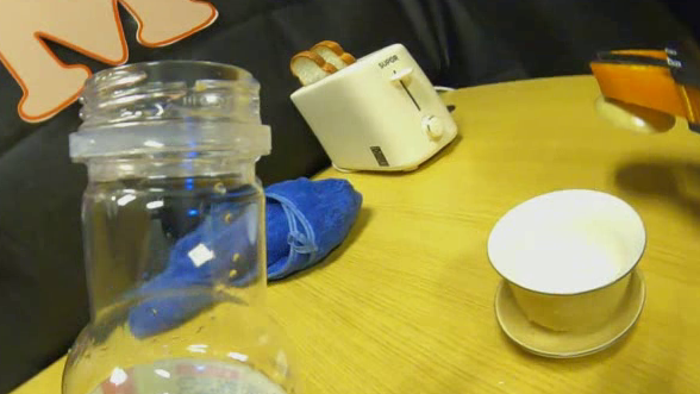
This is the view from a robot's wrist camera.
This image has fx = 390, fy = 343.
Is the point at (375, 106) more remote from the camera than the point at (98, 374)? Write 1 for yes and 0 for no.
Answer:
1
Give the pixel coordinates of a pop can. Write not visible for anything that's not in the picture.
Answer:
not visible
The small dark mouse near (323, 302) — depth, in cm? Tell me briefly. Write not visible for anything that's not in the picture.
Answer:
not visible
